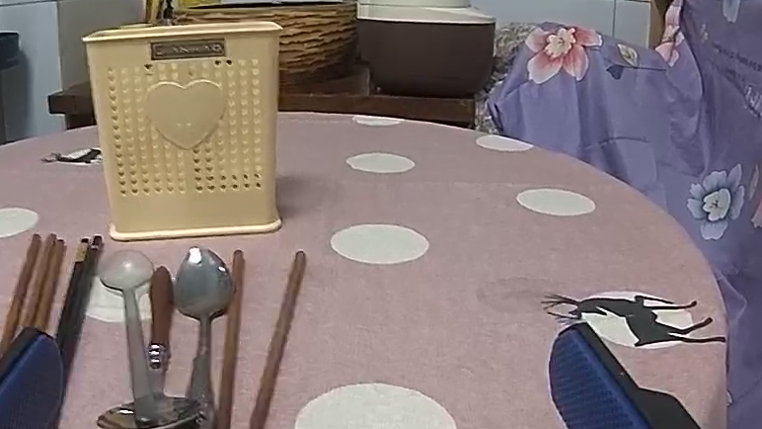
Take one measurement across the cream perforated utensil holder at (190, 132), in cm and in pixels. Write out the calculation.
Real size ≈ 12.9 cm
Edges: (99, 134), (275, 126)
Apparent size = √((275 − 99)² + (134 − 126)²) = 176 px
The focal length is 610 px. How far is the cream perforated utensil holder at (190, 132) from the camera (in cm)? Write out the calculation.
Distance = focal length × real size ÷ apparent size = 610 × 12.9 ÷ 176 = 44.7 cm
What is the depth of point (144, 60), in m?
0.410
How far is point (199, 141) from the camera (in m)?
0.433
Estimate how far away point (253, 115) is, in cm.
43.4
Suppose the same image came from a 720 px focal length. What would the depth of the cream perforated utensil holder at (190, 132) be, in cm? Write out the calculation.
Distance = focal length × real size ÷ apparent size = 720 × 12.9 ÷ 176 = 52.8 cm
